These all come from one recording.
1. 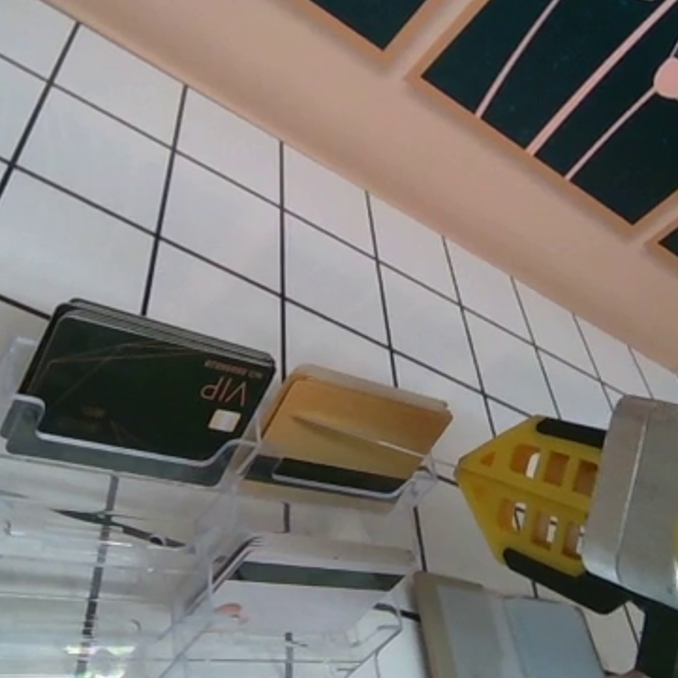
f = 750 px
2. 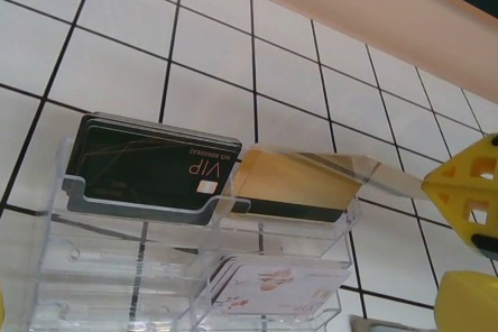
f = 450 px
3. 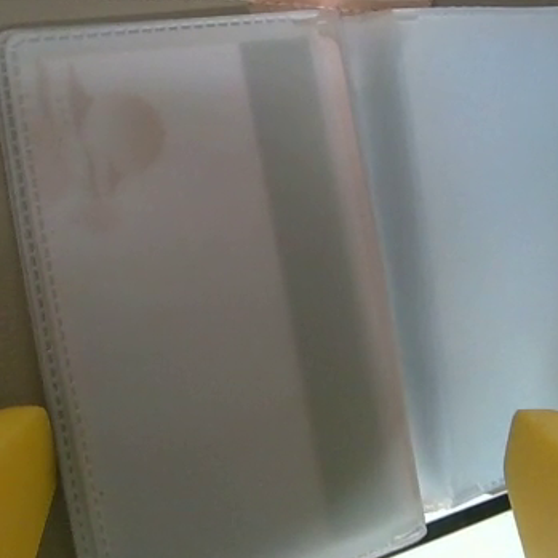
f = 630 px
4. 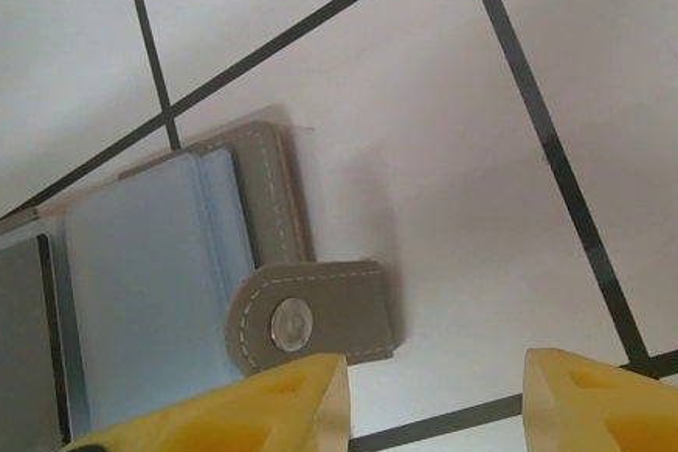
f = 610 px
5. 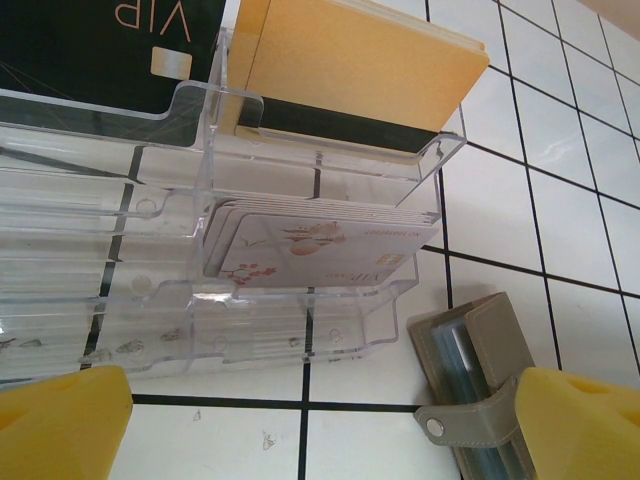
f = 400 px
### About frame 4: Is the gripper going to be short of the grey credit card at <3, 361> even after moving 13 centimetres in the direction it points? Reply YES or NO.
NO

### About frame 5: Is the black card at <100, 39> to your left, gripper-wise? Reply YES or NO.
YES

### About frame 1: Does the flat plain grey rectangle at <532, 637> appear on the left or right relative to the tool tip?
right

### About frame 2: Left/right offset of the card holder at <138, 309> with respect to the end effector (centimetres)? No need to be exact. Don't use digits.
five centimetres to the left

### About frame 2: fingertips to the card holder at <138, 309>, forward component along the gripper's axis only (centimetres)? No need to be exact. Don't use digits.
fourteen centimetres

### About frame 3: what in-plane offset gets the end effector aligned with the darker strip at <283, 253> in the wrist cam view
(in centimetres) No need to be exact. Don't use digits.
zero centimetres to the right and two centimetres up

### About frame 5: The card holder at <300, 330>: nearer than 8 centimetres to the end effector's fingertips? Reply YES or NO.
NO

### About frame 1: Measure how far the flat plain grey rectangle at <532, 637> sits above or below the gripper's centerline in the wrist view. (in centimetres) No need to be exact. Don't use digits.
thirty-four centimetres down

